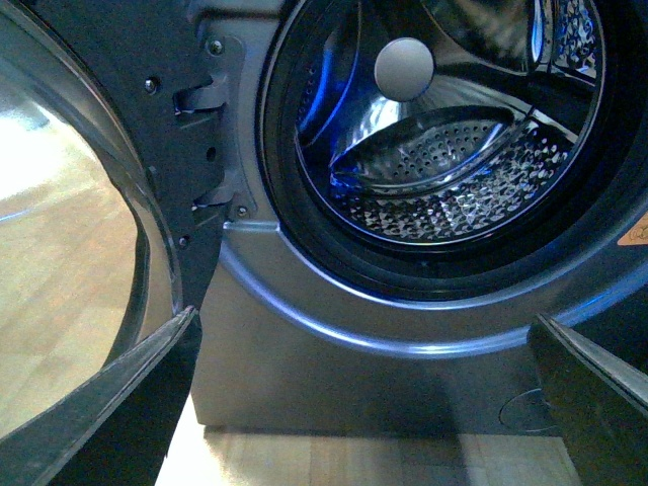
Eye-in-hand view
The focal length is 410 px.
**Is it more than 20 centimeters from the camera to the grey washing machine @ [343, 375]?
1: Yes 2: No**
1

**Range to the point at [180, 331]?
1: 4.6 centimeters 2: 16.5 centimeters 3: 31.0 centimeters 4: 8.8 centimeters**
4

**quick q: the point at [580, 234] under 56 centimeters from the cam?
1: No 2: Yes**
2

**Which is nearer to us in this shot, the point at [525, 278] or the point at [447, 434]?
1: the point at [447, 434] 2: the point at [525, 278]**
2

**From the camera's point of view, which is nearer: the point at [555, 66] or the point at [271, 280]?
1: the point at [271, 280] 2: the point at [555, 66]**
1

